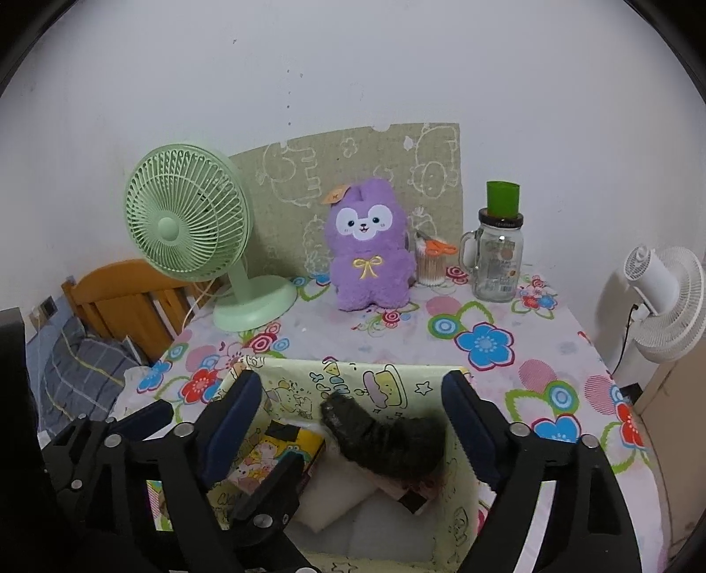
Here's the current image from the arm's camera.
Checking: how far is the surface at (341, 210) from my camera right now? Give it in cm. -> 42.7
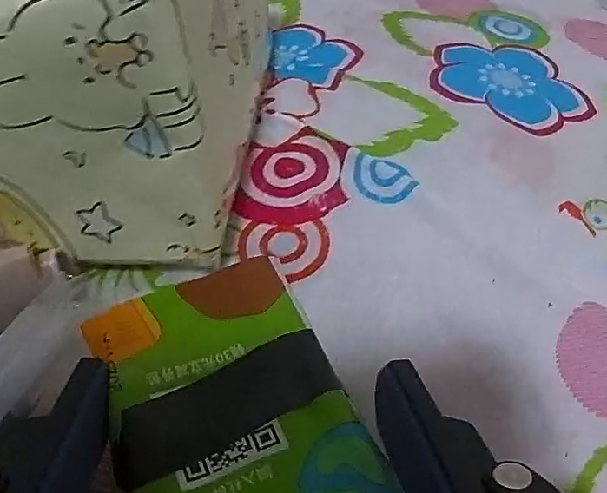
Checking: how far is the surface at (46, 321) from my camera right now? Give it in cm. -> 13.0
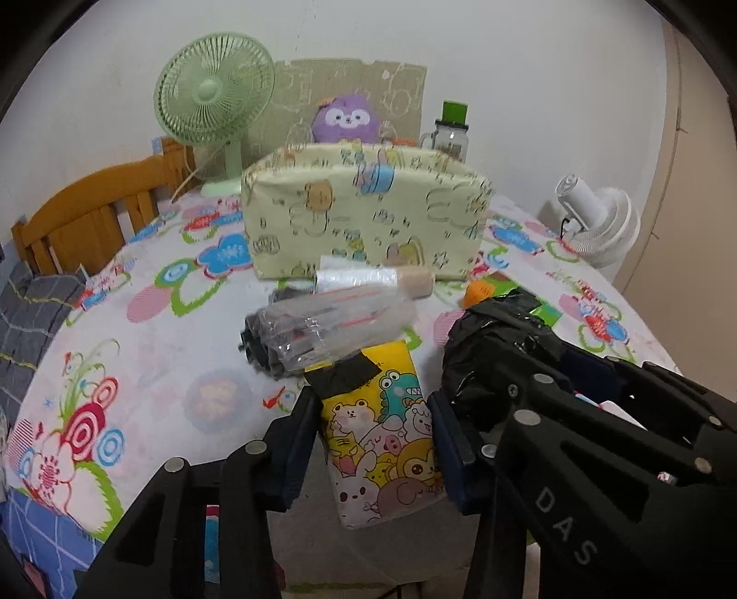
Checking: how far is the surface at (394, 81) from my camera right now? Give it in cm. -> 47.8
